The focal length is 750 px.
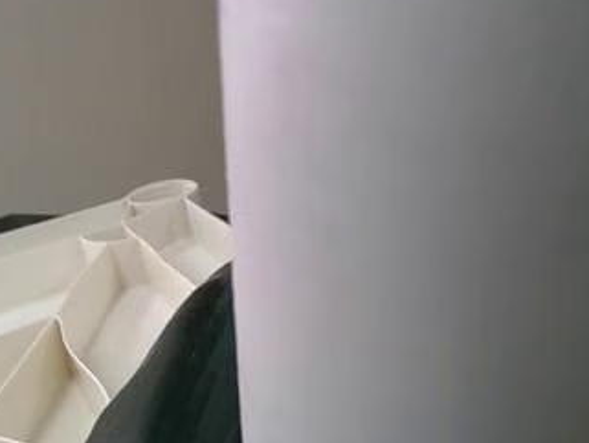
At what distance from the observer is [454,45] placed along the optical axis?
1.70 inches

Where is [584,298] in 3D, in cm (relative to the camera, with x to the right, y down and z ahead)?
(2.0, 0.5, 4.8)

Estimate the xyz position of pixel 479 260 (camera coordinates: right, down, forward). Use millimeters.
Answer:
(12, 3, 49)

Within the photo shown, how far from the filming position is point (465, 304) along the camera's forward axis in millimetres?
50

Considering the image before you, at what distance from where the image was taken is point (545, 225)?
0.046 m

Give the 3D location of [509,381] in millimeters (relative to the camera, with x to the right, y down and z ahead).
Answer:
(15, 11, 52)

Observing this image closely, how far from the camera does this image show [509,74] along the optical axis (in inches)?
1.69

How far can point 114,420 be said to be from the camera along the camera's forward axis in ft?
0.213

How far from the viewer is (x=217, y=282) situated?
77 mm

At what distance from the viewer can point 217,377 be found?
6.6 centimetres

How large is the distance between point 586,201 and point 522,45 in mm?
11

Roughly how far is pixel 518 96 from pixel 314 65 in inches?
0.54

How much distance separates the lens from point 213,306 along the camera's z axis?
73 mm

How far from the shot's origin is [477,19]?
4.2 centimetres
